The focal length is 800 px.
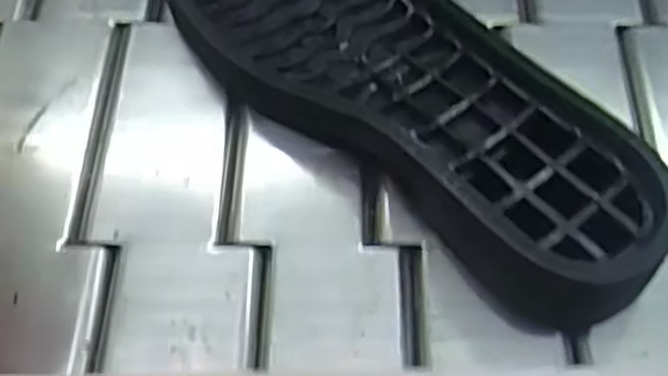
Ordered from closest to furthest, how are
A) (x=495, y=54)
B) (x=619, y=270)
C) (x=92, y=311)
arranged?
(x=619, y=270) → (x=92, y=311) → (x=495, y=54)

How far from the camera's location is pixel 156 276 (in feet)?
1.094

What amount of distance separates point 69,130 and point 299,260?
5.04 inches

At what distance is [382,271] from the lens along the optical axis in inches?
13.17

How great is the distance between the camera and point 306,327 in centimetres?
32.1

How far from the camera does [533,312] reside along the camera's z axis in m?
0.324

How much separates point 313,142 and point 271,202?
3.9cm

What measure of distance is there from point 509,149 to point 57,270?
0.199m

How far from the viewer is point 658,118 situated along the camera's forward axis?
0.378 m

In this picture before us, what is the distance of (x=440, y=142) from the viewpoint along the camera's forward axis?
1.120ft

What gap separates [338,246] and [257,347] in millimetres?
54

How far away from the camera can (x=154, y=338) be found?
31.8 centimetres

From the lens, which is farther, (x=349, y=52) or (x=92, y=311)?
(x=349, y=52)

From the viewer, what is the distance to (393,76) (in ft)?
1.223

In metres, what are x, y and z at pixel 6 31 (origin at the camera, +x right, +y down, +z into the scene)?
(-0.165, -0.079, 0.406)

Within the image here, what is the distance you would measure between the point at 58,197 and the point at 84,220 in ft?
0.062

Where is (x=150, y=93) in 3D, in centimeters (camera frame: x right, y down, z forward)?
(-8.8, -4.6, 38.6)

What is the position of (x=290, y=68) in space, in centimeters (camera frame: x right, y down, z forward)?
(-2.0, -5.6, 37.4)

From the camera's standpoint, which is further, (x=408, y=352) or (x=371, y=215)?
(x=371, y=215)

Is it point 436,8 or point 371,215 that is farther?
point 436,8

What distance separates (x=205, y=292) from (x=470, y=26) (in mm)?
176

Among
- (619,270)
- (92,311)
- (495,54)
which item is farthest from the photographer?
(495,54)

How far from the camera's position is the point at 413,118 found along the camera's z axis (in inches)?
13.88
